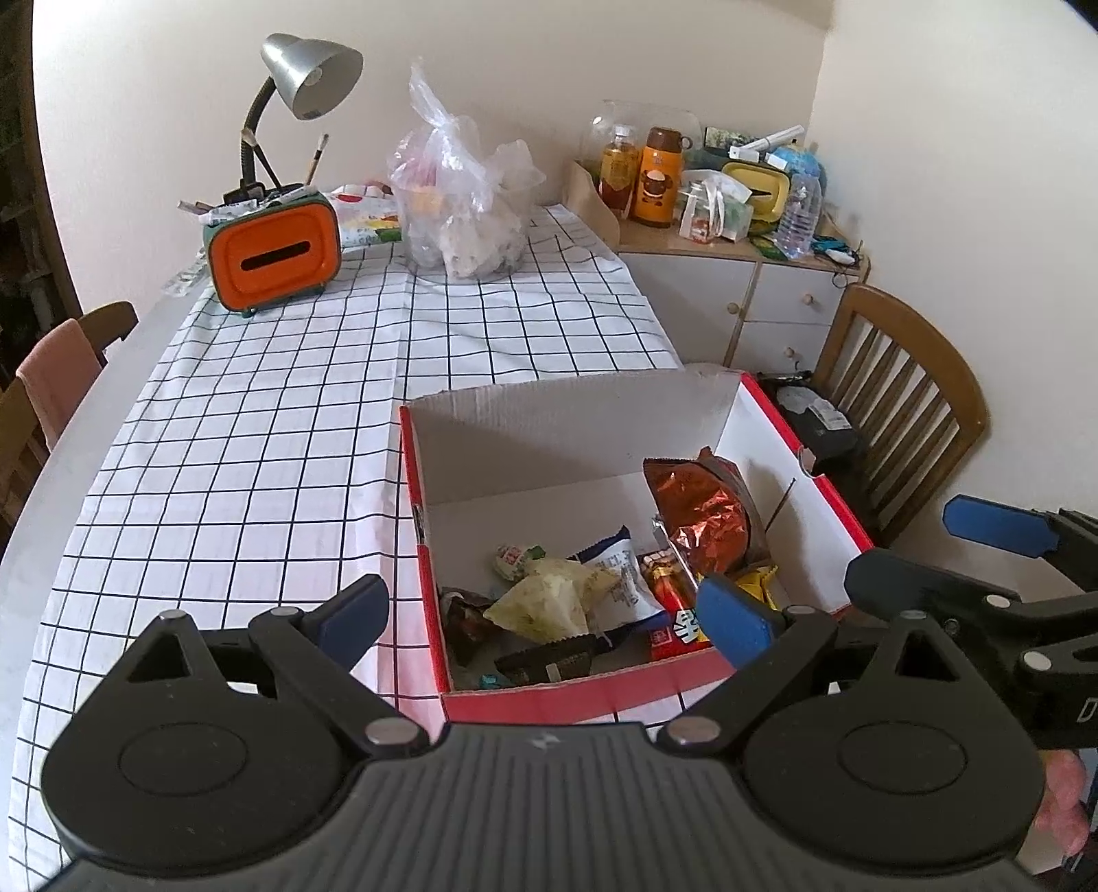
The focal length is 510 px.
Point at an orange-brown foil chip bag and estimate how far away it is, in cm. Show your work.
Pixel: (707, 508)
Endpoints: (663, 526), (748, 492)
Apparent span = √((748 - 663)² + (526 - 492)²) = 92 px
True span ≈ 5.9 cm
Distance from the camera = focal length × true span / apparent span = 510 × 5.9 / 92 = 32.7 cm
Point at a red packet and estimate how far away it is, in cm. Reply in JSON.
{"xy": [669, 584], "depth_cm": 33.4}
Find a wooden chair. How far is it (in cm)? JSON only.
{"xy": [900, 405], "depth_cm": 84.6}
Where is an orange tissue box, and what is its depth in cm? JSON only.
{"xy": [274, 257], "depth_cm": 58.5}
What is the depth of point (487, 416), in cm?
37.2
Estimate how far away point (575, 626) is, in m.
0.28
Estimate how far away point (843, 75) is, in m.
0.78
